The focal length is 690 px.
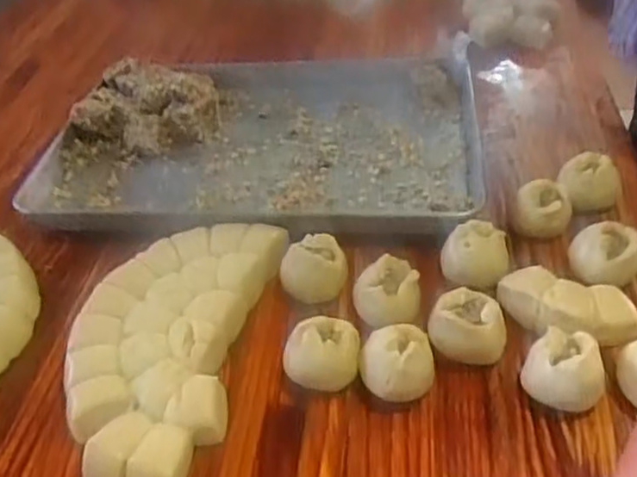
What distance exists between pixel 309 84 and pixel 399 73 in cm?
15.6

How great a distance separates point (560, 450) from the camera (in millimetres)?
630

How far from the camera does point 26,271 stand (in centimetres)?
84.6

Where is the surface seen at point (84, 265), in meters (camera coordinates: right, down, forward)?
(-0.294, 0.034, 0.869)

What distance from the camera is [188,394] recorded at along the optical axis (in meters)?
0.663

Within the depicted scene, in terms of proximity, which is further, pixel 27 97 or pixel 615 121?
pixel 27 97

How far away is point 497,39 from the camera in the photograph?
4.404 feet

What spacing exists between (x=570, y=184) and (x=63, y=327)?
2.085 feet

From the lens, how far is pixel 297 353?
68.4 cm

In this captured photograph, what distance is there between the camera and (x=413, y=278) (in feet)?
2.389

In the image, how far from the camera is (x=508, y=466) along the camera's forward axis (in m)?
0.627

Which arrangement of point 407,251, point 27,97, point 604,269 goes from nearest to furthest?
point 604,269
point 407,251
point 27,97

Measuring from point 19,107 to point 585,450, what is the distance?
1.063 meters

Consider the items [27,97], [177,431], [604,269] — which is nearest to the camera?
[177,431]

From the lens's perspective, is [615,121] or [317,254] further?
[615,121]

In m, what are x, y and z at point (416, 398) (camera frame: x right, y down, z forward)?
(0.097, 0.158, 0.676)

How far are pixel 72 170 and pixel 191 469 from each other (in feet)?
1.804

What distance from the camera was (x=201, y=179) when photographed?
3.224 ft

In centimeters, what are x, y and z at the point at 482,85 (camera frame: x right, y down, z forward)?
(27.3, -25.5, 113.5)

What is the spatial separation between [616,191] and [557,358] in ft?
1.028

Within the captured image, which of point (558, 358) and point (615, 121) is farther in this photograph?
point (615, 121)

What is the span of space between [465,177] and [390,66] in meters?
0.258

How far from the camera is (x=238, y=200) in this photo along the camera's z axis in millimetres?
954
